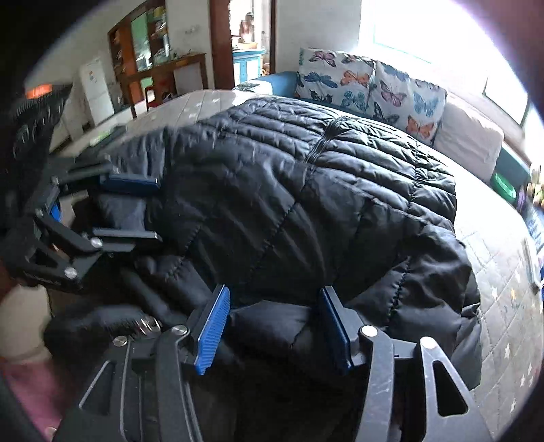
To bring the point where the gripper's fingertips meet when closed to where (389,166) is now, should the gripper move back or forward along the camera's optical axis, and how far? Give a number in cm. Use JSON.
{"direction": "forward", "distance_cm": 10.8}

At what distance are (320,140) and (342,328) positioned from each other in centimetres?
27.3

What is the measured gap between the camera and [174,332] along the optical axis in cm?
7.1

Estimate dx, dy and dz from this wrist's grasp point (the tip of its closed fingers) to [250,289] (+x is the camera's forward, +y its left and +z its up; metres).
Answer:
(0.019, 0.018, -0.003)

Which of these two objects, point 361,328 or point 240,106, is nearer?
point 361,328

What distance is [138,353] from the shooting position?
0.060 m

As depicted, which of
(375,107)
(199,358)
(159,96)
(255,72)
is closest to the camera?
(199,358)

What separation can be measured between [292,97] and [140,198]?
166.2 cm

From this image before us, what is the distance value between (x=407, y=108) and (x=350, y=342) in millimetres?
1645

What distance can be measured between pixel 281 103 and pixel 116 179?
0.364m

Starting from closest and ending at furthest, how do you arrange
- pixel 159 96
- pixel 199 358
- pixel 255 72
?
pixel 199 358, pixel 159 96, pixel 255 72

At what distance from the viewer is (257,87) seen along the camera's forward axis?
1069 mm

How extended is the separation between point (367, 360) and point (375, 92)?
5.512 feet

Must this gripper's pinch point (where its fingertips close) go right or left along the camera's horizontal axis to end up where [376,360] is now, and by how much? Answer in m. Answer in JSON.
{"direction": "right", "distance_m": 0.035}

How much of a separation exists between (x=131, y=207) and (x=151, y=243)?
0.160ft

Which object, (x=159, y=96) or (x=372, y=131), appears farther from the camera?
(x=159, y=96)

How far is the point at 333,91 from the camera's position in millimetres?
1277

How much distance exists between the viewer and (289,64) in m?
1.433

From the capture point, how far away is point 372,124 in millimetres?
334

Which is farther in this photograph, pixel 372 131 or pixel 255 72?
pixel 255 72

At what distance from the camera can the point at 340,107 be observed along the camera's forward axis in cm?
133.2

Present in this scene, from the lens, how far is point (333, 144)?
0.271m

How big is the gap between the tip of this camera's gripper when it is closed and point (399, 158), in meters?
0.268

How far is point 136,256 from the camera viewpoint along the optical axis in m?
0.135

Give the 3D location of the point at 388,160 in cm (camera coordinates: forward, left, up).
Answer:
(24.6, -15.9, 10.3)

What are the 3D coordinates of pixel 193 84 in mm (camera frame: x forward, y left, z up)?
(2004, 1017, 1902)

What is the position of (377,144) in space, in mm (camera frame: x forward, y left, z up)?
(276, -162, 141)
